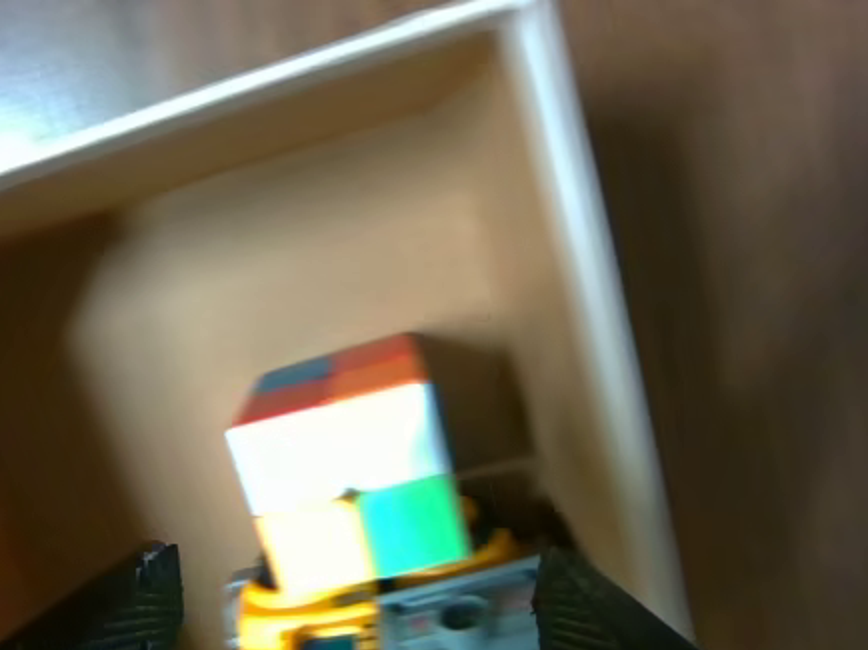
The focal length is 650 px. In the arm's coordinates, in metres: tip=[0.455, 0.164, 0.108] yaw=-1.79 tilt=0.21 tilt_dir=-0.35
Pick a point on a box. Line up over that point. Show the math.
Box: at (3, 341)
Where the gripper would land: (347, 431)
Gap right in the image ≈ -0.111 m
Gap up in the image ≈ 0.014 m
Image right, in the arm's axes = (cos(yaw), sin(yaw)) = (cos(-1.79), sin(-1.79)) = (-0.217, -0.976)
Image up, in the arm's axes = (-sin(yaw), cos(yaw)) = (0.976, -0.217)
Move = gap right * image right + gap up * image up = -0.111 * (-0.217, -0.976) + 0.014 * (0.976, -0.217) = (0.038, 0.105) m
Target = tip + move = (0.455, 0.164) + (0.038, 0.105) = (0.493, 0.269) m
Distance to move = sqrt(0.038^2 + 0.105^2) = 0.112 m
Lined up already (within 0.02 m)? 0.112 >= 0.02, so no
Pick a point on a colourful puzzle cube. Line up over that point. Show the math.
Colourful puzzle cube: at (335, 437)
Where the gripper would land: (347, 431)
Gap right in the image ≈ -0.003 m
Gap up in the image ≈ -0.002 m
Image right, in the arm's axes = (cos(yaw), sin(yaw)) = (cos(-1.79), sin(-1.79)) = (-0.217, -0.976)
Image up, in the arm's axes = (-sin(yaw), cos(yaw)) = (0.976, -0.217)
Move = gap right * image right + gap up * image up = -0.003 * (-0.217, -0.976) + (-0.002) * (0.976, -0.217) = (-0.001, 0.003) m
Target = tip + move = (0.455, 0.164) + (-0.001, 0.003) = (0.454, 0.167) m
Distance to move = sqrt((-0.001)^2 + 0.003^2) = 0.003 m
Lined up already (within 0.02 m)? 0.003 < 0.02, so yes
